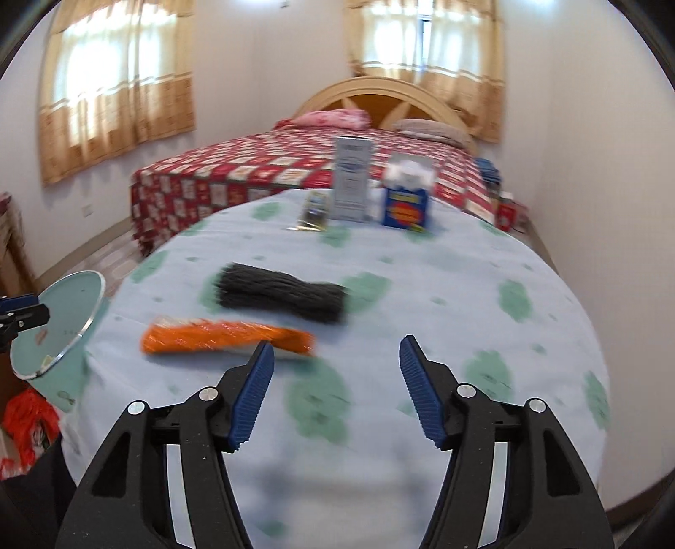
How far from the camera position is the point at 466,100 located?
1698mm

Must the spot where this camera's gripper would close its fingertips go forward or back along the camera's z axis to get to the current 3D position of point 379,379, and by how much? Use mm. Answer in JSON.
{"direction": "forward", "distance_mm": 52}

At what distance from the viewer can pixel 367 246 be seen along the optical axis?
33.5 centimetres

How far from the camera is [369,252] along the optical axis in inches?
12.71

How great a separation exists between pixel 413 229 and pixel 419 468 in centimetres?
32.1

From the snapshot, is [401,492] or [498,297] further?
[498,297]

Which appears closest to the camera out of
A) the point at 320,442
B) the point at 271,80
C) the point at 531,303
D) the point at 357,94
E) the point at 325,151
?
the point at 320,442

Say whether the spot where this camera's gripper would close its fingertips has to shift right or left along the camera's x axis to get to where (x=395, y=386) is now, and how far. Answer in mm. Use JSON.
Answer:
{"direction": "right", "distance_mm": 44}

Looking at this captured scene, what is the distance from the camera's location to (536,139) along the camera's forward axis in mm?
1561

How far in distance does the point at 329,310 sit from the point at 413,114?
2.453m

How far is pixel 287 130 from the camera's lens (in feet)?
6.346

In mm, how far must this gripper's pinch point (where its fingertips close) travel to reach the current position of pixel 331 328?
92

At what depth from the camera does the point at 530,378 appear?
163mm

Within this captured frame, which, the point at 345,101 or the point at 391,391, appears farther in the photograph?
the point at 345,101

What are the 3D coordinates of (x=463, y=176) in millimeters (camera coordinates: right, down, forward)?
(488, -379, 845)

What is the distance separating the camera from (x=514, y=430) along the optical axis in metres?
0.056

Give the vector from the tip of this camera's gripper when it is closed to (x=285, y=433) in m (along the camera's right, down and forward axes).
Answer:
(-0.032, 0.063, 0.015)

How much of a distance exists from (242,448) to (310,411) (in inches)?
2.10

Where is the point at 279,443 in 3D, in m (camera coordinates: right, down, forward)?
(-0.034, 0.104, 0.137)

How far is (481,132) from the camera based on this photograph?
178.8 centimetres

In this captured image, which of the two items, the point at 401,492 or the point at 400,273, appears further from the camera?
the point at 400,273

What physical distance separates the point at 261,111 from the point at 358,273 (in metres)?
3.195

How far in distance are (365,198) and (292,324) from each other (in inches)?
9.35

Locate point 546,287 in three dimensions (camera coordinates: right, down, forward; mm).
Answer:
(281, 14, 259)

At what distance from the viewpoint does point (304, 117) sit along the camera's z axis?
6.678ft

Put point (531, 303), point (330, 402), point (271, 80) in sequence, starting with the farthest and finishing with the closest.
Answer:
1. point (271, 80)
2. point (531, 303)
3. point (330, 402)

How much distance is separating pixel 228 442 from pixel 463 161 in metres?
1.512
